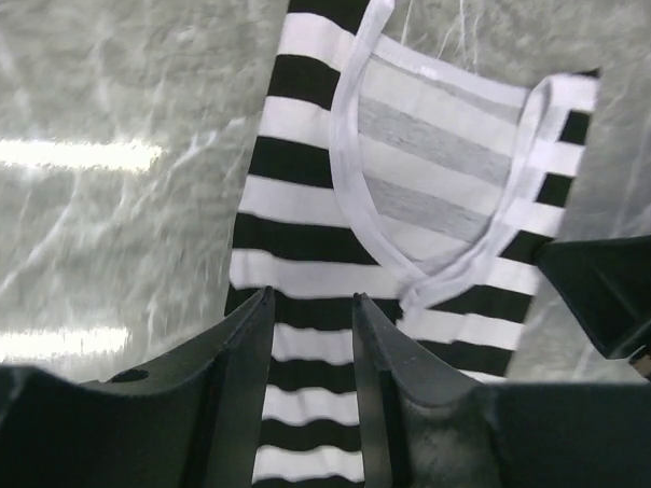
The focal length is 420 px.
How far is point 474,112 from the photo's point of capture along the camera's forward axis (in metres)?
0.247

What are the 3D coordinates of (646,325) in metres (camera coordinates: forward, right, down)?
(0.191, 0.148, 0.038)

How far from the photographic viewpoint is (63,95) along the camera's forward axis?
0.609ft

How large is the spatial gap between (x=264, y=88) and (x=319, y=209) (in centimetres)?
6.6

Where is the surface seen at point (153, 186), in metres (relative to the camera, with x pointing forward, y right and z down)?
(0.202, -0.082, -0.027)

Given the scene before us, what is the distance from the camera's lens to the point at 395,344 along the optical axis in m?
0.096

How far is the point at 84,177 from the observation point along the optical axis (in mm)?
193

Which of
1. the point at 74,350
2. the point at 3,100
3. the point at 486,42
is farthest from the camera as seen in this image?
the point at 486,42

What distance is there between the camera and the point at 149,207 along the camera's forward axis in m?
0.203

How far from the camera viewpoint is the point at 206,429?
72 mm

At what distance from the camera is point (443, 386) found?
70 mm

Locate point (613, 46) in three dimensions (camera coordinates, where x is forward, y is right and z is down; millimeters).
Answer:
(271, 187, -128)

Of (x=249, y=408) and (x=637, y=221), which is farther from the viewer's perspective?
(x=637, y=221)

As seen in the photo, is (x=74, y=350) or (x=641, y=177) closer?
(x=74, y=350)

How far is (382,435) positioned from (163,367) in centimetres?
4.3

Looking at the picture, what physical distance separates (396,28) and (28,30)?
0.171 meters

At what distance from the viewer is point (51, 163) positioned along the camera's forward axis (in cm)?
18.8

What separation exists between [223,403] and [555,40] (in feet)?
0.933

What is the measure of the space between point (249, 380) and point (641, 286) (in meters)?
0.196

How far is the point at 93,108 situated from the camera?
0.190 meters

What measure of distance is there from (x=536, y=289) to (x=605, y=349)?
8.1cm

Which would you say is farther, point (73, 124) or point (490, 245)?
point (490, 245)

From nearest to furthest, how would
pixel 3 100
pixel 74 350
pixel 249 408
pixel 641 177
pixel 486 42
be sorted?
pixel 249 408 < pixel 3 100 < pixel 74 350 < pixel 486 42 < pixel 641 177
